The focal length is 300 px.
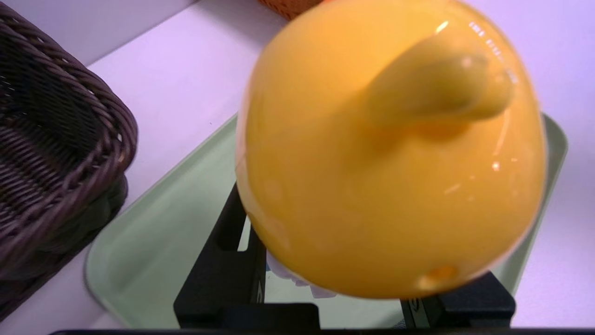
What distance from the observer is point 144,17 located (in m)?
0.331

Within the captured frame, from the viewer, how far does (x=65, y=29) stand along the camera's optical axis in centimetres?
27.6

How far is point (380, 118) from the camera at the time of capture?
0.222 feet

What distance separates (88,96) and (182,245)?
0.122 m

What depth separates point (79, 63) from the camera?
0.184 m

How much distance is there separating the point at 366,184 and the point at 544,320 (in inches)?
10.12

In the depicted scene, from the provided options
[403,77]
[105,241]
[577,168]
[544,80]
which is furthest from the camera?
[544,80]

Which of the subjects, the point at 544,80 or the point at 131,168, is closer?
the point at 131,168

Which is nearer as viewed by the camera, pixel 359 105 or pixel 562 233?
pixel 359 105

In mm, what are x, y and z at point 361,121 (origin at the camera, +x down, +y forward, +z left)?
(-11, 69, -15)

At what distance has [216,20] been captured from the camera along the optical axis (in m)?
0.359

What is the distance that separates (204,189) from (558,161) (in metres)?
0.341

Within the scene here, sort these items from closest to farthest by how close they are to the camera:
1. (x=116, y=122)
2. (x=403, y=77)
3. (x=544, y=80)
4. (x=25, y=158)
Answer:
(x=403, y=77) < (x=116, y=122) < (x=25, y=158) < (x=544, y=80)

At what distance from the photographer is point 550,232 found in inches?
10.19

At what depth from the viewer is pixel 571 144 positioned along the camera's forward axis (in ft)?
1.005

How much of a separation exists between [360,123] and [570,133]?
1.205 ft

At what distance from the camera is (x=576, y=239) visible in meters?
0.257

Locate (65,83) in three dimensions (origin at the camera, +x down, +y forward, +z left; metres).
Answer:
(-0.052, 0.178, 0.139)

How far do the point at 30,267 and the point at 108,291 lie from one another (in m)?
0.050

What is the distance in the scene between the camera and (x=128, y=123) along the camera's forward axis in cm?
16.8

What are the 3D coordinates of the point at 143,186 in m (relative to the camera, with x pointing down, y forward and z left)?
(0.014, 0.253, 0.130)

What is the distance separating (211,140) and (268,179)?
0.676 feet

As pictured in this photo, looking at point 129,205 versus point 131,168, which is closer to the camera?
point 129,205
